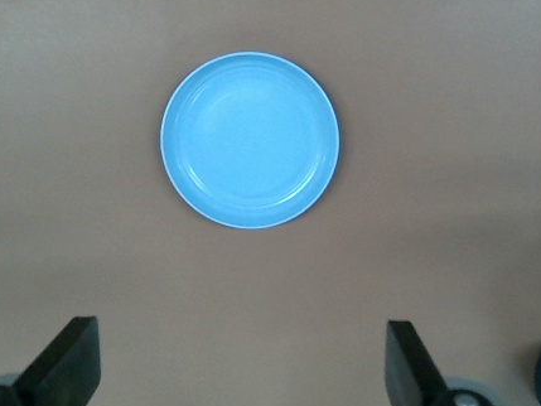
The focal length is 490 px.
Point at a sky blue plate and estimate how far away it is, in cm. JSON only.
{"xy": [250, 139], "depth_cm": 56.4}
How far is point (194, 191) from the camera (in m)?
0.567
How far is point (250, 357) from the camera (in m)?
0.615
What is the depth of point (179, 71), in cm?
55.9
